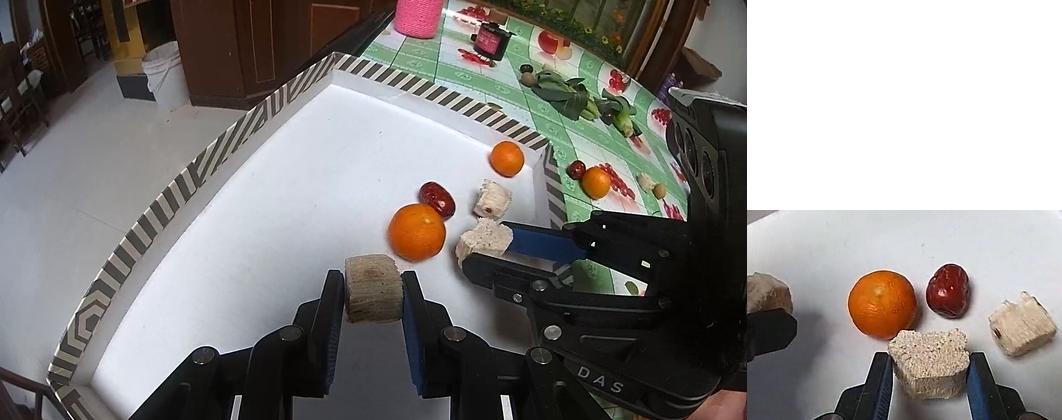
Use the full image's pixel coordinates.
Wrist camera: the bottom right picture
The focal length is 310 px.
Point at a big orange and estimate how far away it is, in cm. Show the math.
Position in the image: (882, 303)
Edge pixels: (849, 315), (915, 295)
Apparent size = sqrt((915 - 849)^2 + (315 - 295)^2) = 69 px
Physical size: about 3.2 cm
Depth = focal length * physical size / apparent size = 310 * 3.2 / 69 = 14.4 cm
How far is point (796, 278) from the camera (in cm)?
18.0
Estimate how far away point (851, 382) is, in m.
0.14
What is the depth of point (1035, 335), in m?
0.12
